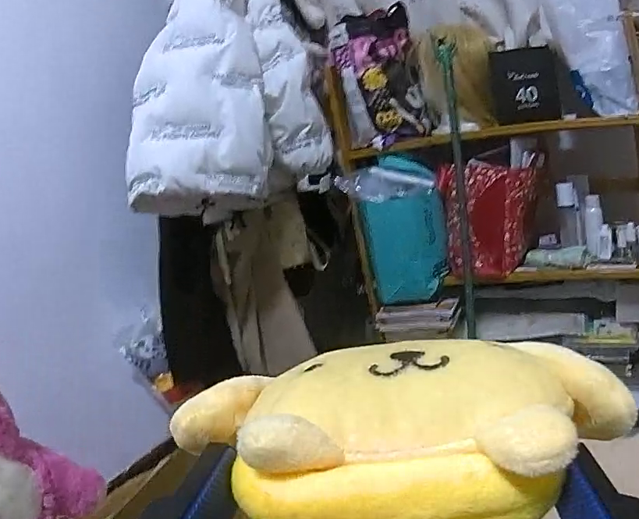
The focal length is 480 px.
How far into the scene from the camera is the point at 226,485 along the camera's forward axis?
9.7 cm

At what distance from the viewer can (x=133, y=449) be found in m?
1.24

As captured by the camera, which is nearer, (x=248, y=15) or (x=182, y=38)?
(x=182, y=38)

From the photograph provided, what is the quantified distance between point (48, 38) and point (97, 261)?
650mm

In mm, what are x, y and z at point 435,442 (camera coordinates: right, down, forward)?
(22, 35, 87)

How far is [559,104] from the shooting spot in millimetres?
884

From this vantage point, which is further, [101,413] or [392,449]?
[101,413]

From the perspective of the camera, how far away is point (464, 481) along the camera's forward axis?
3.17 inches

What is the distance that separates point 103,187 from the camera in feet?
4.05

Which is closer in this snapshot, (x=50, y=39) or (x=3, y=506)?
(x=3, y=506)

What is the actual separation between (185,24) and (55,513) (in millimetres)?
981

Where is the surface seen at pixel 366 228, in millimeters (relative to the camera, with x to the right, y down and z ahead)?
(106, -72, 1098)

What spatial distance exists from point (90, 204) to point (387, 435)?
1.30 meters

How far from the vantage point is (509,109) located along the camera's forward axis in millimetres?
938

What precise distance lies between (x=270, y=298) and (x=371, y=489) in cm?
112.2

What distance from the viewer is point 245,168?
0.91m

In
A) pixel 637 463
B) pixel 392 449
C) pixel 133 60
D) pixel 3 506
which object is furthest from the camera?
pixel 133 60

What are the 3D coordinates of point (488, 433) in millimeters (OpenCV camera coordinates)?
(32, 33, 84)

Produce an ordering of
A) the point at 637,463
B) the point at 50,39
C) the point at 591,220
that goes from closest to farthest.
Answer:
the point at 637,463, the point at 591,220, the point at 50,39

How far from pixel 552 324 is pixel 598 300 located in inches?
5.00

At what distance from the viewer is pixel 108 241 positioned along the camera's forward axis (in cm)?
123.8

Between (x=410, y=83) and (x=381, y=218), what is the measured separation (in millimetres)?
333

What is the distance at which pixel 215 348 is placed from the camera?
115.8cm
